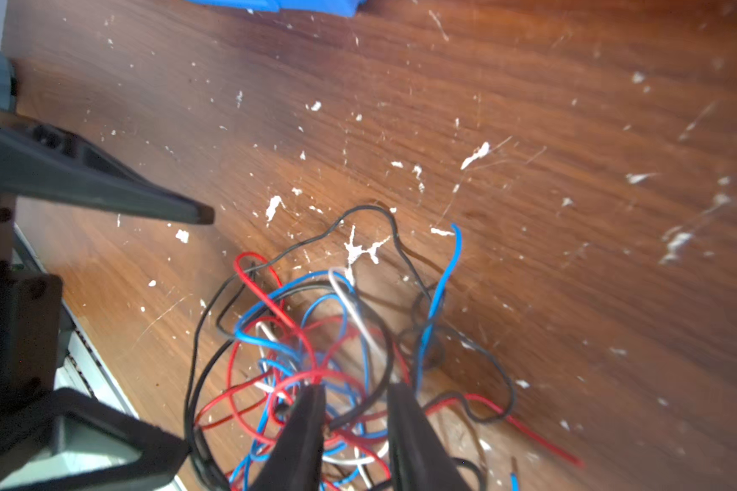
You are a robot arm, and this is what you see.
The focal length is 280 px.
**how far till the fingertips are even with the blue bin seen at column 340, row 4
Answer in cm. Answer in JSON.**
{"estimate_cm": 8.9}

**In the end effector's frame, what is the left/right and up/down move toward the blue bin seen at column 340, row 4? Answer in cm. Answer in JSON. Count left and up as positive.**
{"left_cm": 0.3, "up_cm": 11.7}

